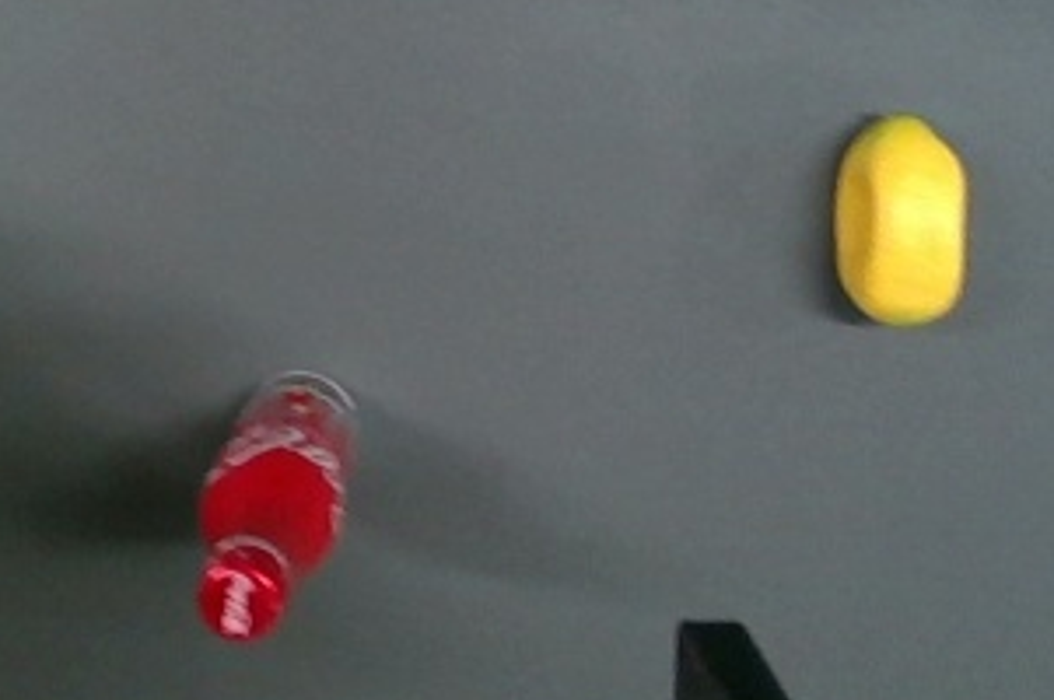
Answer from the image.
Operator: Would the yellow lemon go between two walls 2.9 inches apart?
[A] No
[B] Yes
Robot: [B] Yes
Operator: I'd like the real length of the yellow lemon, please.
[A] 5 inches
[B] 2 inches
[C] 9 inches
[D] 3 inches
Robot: [D] 3 inches
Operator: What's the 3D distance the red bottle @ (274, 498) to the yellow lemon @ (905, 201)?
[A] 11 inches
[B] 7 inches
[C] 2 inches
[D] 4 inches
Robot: [A] 11 inches
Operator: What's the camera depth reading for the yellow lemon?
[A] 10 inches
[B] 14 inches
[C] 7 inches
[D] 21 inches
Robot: [D] 21 inches
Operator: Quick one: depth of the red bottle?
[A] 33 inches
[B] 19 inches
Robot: [B] 19 inches
